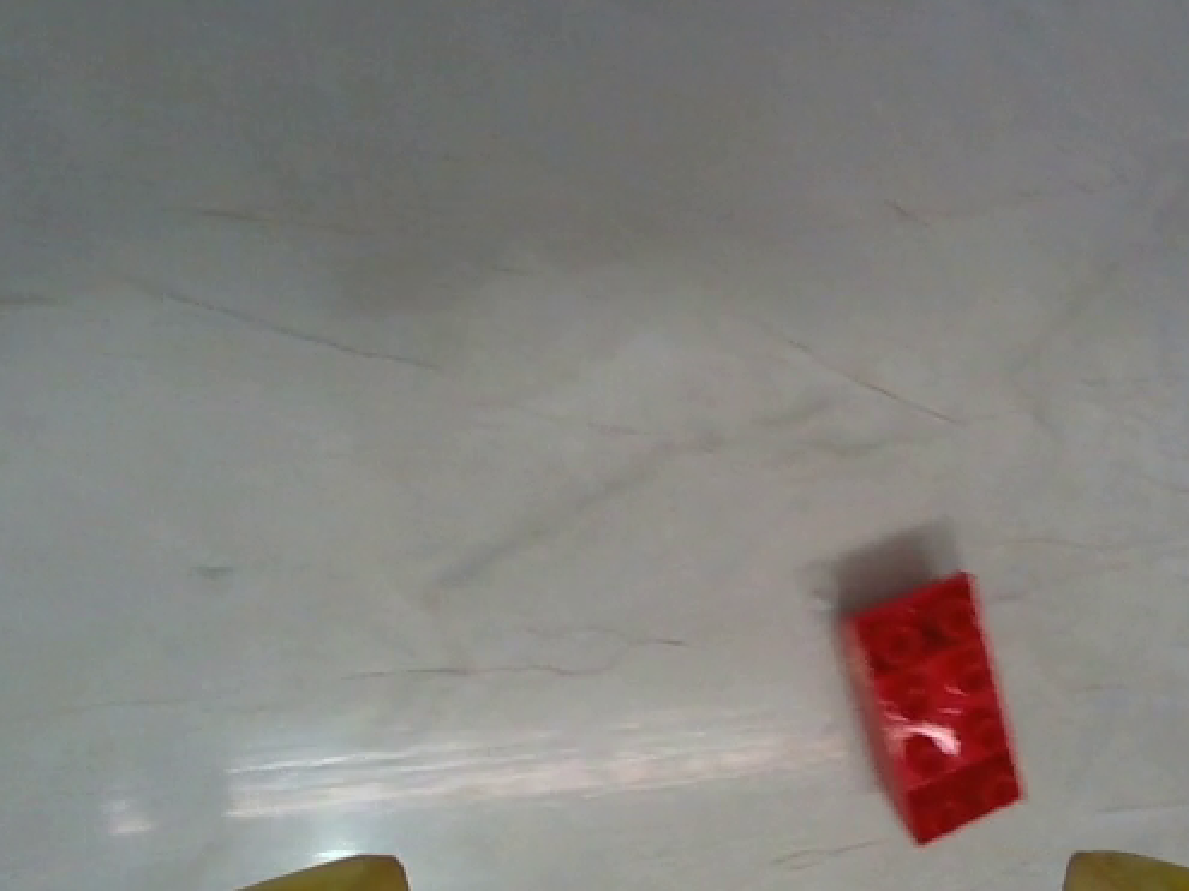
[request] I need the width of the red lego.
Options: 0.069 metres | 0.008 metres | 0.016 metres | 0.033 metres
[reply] 0.033 metres
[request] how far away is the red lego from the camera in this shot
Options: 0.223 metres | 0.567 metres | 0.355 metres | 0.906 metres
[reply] 0.223 metres
